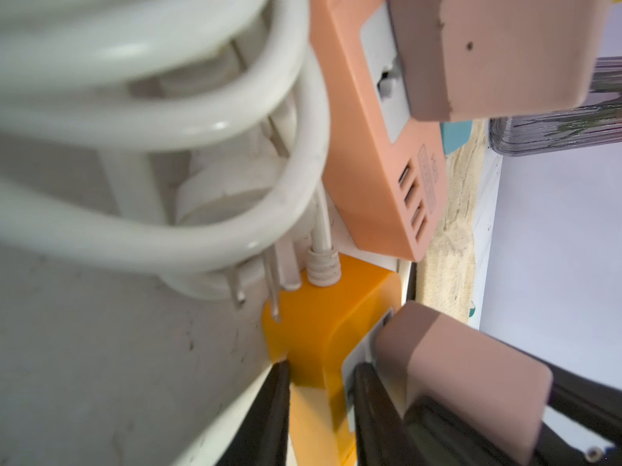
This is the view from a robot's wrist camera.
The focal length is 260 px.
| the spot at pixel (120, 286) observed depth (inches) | 2.6 |
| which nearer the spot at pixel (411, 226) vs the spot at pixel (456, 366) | spot at pixel (456, 366) |
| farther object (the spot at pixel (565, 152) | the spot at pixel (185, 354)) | spot at pixel (565, 152) |
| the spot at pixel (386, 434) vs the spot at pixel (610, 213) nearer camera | spot at pixel (386, 434) |
